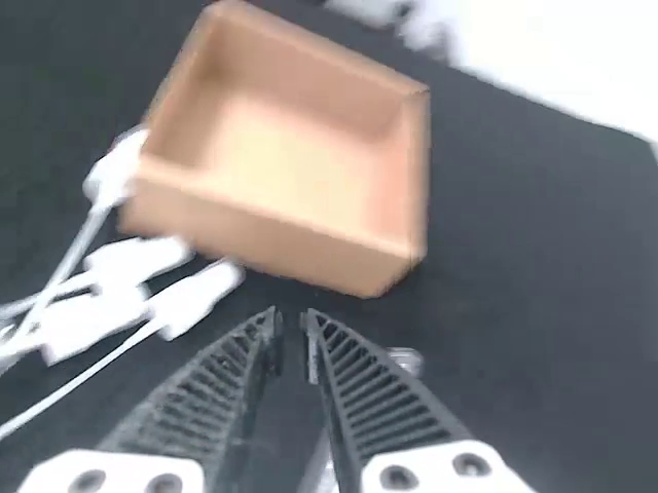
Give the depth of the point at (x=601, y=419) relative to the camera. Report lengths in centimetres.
roughly 29.0 centimetres

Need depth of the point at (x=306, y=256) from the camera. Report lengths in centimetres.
roughly 25.3 centimetres

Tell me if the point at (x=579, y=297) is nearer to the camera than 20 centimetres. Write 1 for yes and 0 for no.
0

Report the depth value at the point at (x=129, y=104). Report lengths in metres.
roughly 0.282 metres

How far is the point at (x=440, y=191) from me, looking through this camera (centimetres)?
roughly 34.1 centimetres

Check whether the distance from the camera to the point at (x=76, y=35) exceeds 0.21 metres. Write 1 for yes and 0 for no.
1

